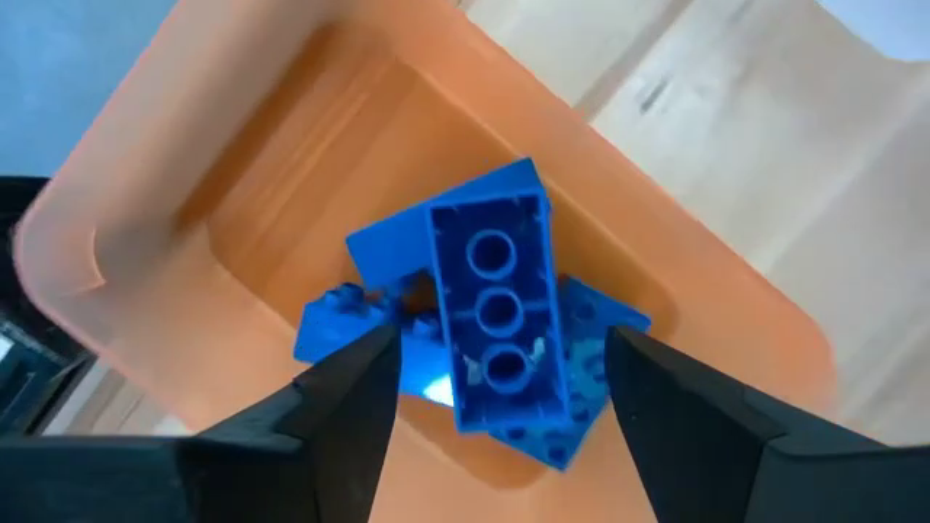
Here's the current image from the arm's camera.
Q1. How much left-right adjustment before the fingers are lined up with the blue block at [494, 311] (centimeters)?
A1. 0.3 centimeters to the left

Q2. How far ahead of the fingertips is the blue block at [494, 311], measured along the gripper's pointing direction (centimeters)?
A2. 2.1 centimeters

